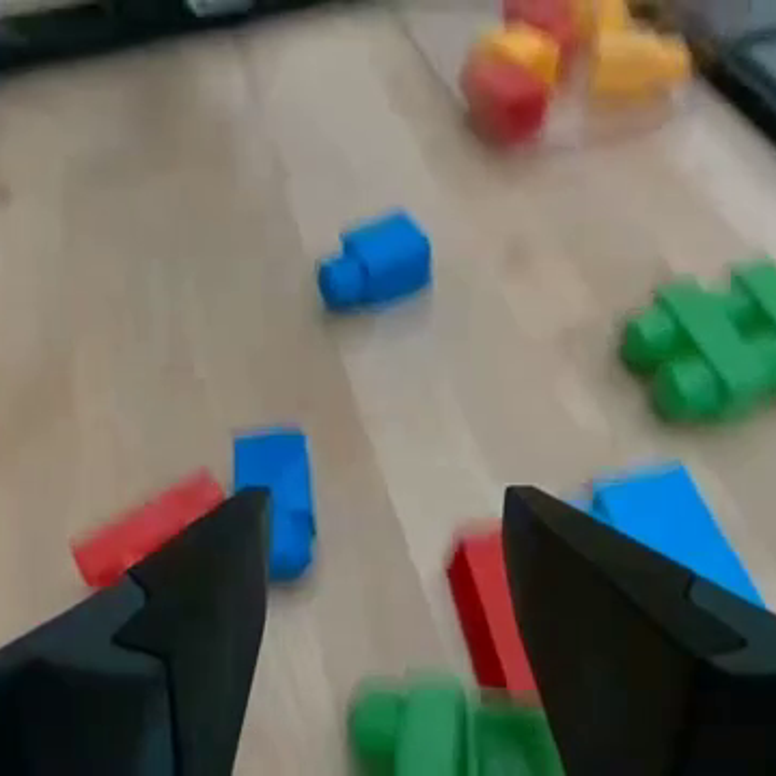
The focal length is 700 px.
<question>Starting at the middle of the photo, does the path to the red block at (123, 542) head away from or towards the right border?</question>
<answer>away from</answer>
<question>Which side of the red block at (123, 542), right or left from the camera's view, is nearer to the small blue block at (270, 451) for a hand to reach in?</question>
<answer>right</answer>
